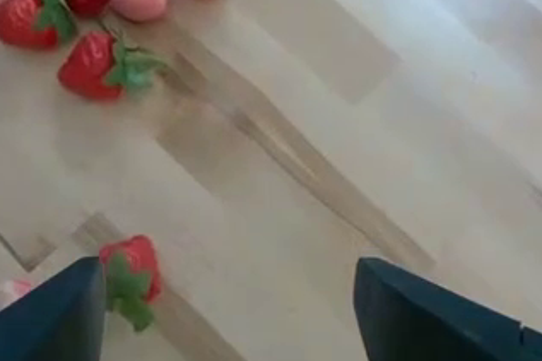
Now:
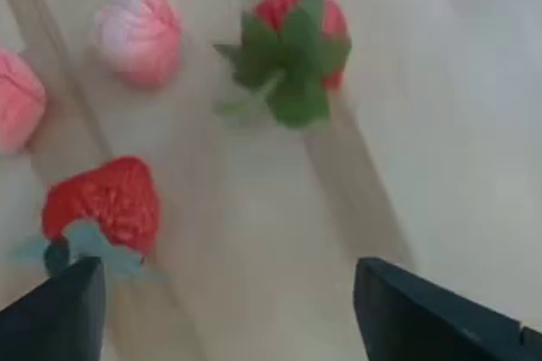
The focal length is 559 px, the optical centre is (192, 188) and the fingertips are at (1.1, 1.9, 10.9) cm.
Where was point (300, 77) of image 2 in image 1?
[131, 299]
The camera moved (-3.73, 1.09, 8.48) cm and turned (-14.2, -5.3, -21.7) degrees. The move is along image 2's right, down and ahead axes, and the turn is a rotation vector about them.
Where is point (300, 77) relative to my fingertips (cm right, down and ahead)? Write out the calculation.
Match in image 1: (131, 299)
Lens distortion: small
With the camera's turn undone = (131, 299) rotated by (14.2, 5.3, 21.7) degrees = (172, 142)
Disparity in x = 172 − 300 = -128 px
Pixels from centre = 172 − 192 = -20 px
Depth = (focal length × move right − pixels from centre × move ahead) ÷ disparity = (559 × (-3.73) − (-20) × 8.48) ÷ (-128) = (-2085.07 − (-169.6)) ÷ (-128) = -1915.47 ÷ (-128) = 15.0 cm
Right of the camera = (x − centre x) × depth ÷ focal length = (300 − 192) × 15.0 ÷ 559 = 2.9 cm
Down from the camera = (y − centre y) × depth ÷ focal length = (77 − 188) × 15.0 ÷ 559 = -3.0 cm
From the fingertips = (right, down, depth) − fingertips = (2.9, -3.0, 15.0) − (1.1, 1.9, 10.9) = (1.8, -4.9, 4.1) cm
Would the fingertips close on that exact spot? no
